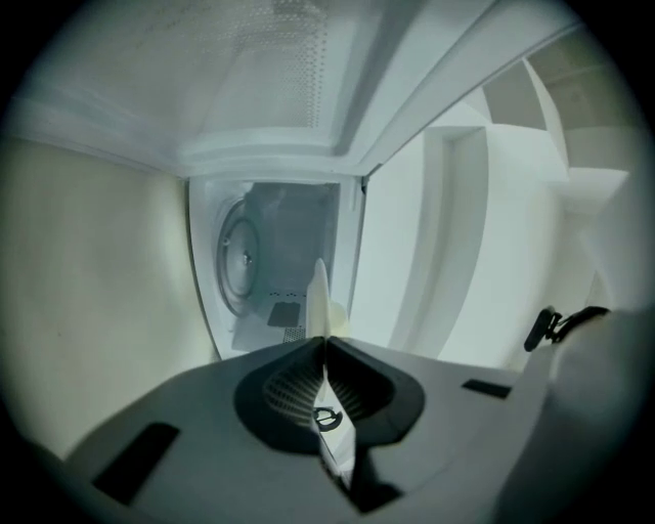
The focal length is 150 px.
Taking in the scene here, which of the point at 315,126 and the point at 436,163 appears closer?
the point at 315,126

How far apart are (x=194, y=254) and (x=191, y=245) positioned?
20 mm

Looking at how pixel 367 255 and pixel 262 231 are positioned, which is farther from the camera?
pixel 367 255

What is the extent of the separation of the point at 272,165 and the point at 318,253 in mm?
319

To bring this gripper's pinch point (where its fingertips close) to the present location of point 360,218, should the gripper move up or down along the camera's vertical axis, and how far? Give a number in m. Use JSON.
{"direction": "up", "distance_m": 0.107}

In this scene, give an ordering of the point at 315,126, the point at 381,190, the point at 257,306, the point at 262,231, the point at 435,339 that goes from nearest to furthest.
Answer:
the point at 315,126 → the point at 257,306 → the point at 262,231 → the point at 381,190 → the point at 435,339

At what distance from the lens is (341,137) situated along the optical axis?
98 millimetres

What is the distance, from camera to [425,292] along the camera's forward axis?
58.2 centimetres

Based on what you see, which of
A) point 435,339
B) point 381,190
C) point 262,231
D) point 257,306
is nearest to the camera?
point 257,306

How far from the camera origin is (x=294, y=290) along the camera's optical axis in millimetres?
472

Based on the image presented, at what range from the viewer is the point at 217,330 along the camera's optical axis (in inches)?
8.61

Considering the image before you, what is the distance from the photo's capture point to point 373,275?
53.7 cm

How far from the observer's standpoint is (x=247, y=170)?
0.493 feet

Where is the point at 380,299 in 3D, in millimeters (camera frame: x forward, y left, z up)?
(568, -203, -147)

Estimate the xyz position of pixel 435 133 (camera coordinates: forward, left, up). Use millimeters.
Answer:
(405, -402, 476)

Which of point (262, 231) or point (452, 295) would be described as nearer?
point (262, 231)

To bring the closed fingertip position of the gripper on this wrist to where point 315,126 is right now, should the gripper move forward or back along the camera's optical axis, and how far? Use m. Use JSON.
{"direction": "back", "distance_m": 0.020}

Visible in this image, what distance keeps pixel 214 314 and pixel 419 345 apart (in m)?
0.81

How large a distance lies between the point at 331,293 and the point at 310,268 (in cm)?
25.5

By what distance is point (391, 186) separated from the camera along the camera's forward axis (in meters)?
0.46

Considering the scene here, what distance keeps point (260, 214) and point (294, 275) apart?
0.663 ft

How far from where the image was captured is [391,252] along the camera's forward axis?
20.43 inches

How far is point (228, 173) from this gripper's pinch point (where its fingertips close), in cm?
20.9

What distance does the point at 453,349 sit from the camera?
1.578ft

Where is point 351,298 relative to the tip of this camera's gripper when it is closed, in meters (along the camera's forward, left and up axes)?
(0.108, -0.027, 0.000)

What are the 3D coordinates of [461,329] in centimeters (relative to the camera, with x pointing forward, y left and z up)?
(45.0, -50.7, -25.8)

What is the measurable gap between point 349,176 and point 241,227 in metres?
0.22
